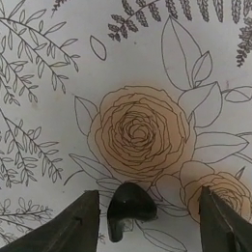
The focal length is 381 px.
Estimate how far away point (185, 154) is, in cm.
14.6
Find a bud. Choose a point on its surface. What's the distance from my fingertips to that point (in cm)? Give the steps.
Where the fingertips would meet: at (149, 199), depth ≈ 14.9 cm
Bud: at (126, 205), depth ≈ 14.9 cm
Forward = object depth - fingertip depth = 14.9 - 14.9 = 0.0 cm
Right of the fingertips ≈ -0.9 cm
Down from the fingertips ≈ 0.2 cm
Total distance = √(forward² + right² + down²) = √(0.0² + (-0.9)² + 0.2²) = 0.9 cm
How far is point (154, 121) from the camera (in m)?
0.143
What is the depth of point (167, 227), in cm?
16.1
